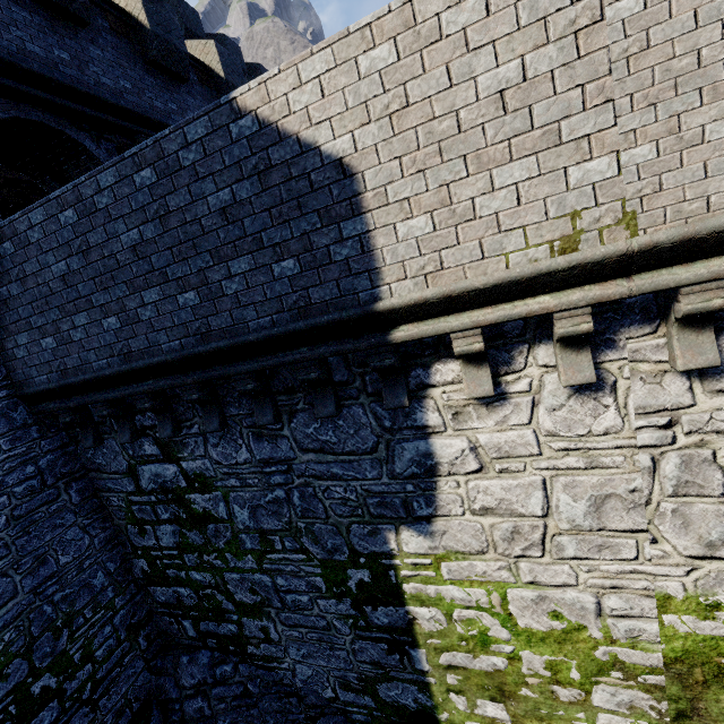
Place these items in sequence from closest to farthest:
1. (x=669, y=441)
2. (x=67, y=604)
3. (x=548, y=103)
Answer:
1. (x=548, y=103)
2. (x=669, y=441)
3. (x=67, y=604)

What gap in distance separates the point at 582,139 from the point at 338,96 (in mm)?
2207

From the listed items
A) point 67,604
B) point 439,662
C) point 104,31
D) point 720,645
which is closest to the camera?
point 720,645

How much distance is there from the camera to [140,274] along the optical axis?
4.81 metres

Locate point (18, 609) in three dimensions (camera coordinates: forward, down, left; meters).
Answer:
(5.98, 4.08, 5.67)

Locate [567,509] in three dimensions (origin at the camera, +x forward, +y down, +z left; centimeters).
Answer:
(439, 179, -249)

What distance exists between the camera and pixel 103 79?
8547 mm

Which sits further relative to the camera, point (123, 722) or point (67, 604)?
point (123, 722)

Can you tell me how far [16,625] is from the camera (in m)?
5.92

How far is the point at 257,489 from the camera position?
19.4 feet

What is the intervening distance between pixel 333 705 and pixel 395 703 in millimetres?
1380

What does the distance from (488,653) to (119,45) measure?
15.1 meters

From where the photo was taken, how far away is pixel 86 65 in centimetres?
822

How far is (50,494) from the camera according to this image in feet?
21.8

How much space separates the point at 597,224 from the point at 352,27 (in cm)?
281

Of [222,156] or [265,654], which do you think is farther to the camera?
[265,654]

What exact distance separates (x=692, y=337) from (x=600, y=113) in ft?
7.23

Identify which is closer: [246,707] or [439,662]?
[439,662]

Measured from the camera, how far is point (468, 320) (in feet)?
12.2

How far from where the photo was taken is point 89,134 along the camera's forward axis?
852 cm

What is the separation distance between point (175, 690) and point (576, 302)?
10365 millimetres

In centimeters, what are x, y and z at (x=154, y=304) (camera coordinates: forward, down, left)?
(488, -77, 280)

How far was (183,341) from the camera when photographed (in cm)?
489
